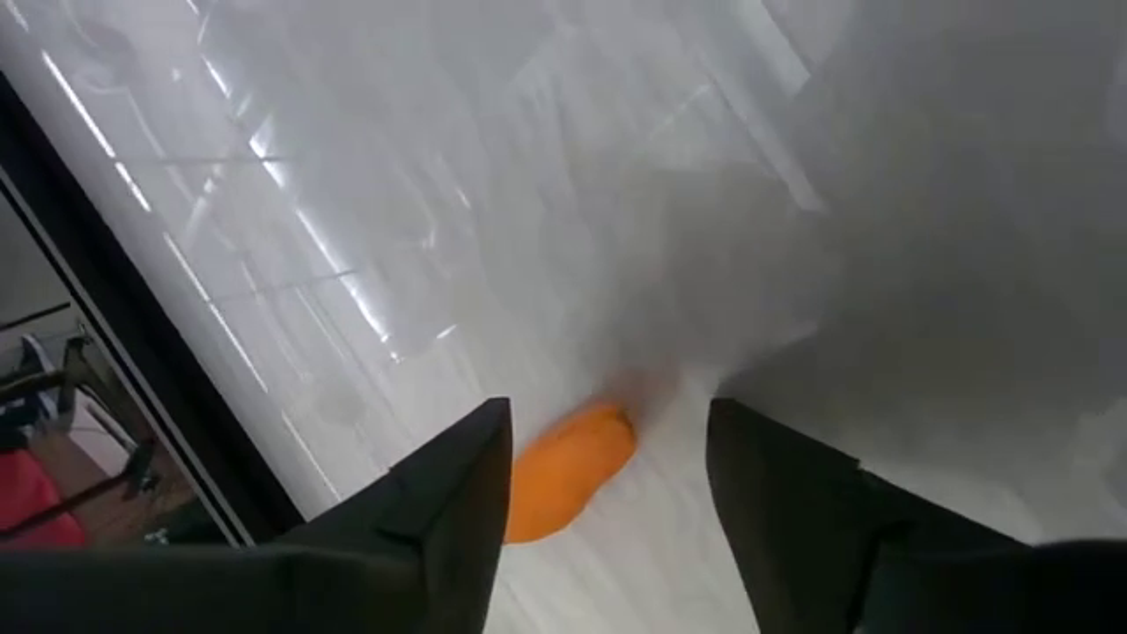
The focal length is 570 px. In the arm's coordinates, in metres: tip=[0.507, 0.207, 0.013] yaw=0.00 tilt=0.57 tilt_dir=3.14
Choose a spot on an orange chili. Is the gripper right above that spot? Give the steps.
Orange chili: pixel (564, 474)
Where the gripper would land: (627, 415)
Error right in the picture ≈ -0.009 m
Error up in the picture ≈ -0.012 m
Picture right, in the arm's axes = (cos(yaw), sin(yaw)) = (cos(0.00), sin(0.00)) = (1.000, 0.000)
Picture up, in the arm's axes = (-sin(yaw), cos(yaw)) = (0.000, 1.000)
Move = error right × picture right + error up × picture up = -0.009 × (1.000, 0.000) + (-0.012) × (0.000, 1.000) = (-0.009, -0.012) m
Goal = tip + move = (0.507, 0.207) + (-0.009, -0.012) = (0.498, 0.195) m
Length of the move = √((-0.009)² + (-0.012)²) = 0.015 m
Lined up (within 0.02 m)? 0.015 < 0.02, so yes
